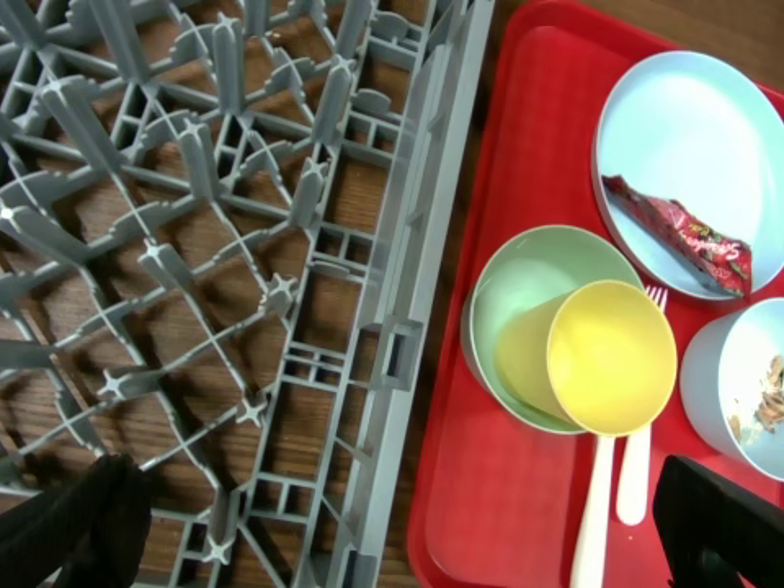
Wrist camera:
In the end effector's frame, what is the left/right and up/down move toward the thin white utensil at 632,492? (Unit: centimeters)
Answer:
15.2 centimeters to the right; 19.6 centimeters down.
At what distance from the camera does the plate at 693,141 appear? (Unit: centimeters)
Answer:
About 40.3 centimeters.
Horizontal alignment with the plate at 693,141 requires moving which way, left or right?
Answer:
Right.
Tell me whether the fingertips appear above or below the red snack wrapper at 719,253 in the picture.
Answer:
Below.
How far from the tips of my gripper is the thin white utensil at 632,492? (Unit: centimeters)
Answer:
About 30.9 centimeters.
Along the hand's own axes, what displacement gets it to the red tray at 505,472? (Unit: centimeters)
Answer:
6.5 centimeters to the right; 17.4 centimeters down; 17.9 centimeters forward.
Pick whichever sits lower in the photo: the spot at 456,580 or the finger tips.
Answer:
The spot at 456,580.
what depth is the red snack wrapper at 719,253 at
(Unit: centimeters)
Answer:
About 37.5 centimeters.
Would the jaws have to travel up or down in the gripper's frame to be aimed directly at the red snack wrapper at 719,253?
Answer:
Down.
